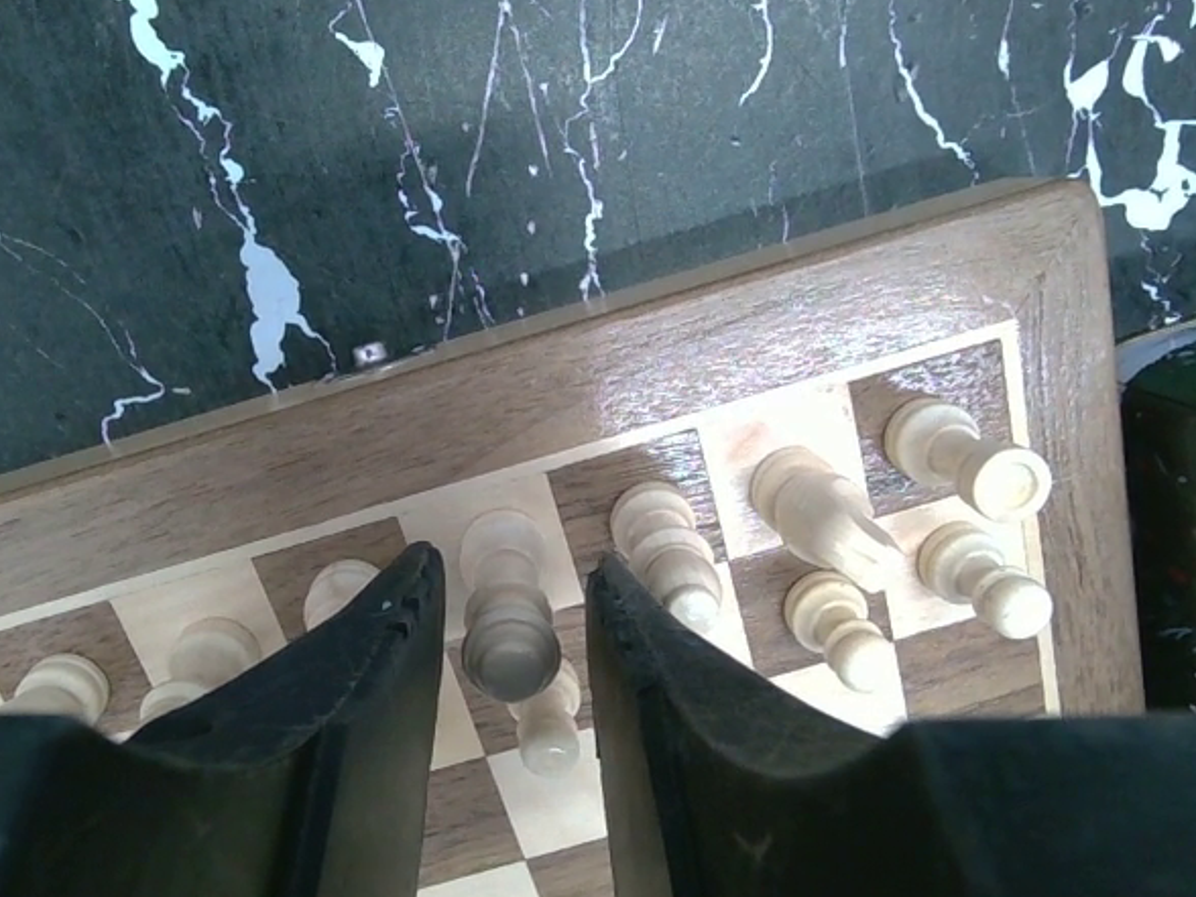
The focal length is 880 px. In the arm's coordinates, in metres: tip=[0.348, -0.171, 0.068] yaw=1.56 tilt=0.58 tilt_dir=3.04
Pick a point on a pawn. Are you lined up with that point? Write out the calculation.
Pawn: pixel (969, 572)
Where the gripper would land: (506, 519)
Gap right in the picture ≈ 0.089 m
Gap up in the picture ≈ -0.009 m
Picture right, in the arm's axes = (cos(yaw), sin(yaw)) = (cos(1.56), sin(1.56)) = (0.011, 1.000)
Picture up, in the arm's axes = (-sin(yaw), cos(yaw)) = (-1.000, 0.011)
Move = gap right × picture right + gap up × picture up = 0.089 × (0.011, 1.000) + (-0.009) × (-1.000, 0.011) = (0.010, 0.089) m
New position = tip + move = (0.348, -0.171) + (0.010, 0.089) = (0.358, -0.082) m
Distance to move = √(0.010² + 0.089²) = 0.090 m
Lined up (within 0.02 m)? 0.090 ≥ 0.02, so no
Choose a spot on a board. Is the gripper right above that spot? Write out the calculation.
Board: pixel (938, 302)
Where the gripper would land: (506, 519)
Gap right in the picture ≈ 0.083 m
Gap up in the picture ≈ 0.042 m
Picture right, in the arm's axes = (cos(yaw), sin(yaw)) = (cos(1.56), sin(1.56)) = (0.011, 1.000)
Picture up, in the arm's axes = (-sin(yaw), cos(yaw)) = (-1.000, 0.011)
Move = gap right × picture right + gap up × picture up = 0.083 × (0.011, 1.000) + 0.042 × (-1.000, 0.011) = (-0.041, 0.083) m
New position = tip + move = (0.348, -0.171) + (-0.041, 0.083) = (0.307, -0.088) m
Distance to move = √((-0.041)² + 0.083²) = 0.093 m
Lined up (within 0.02 m)? 0.093 ≥ 0.02, so no
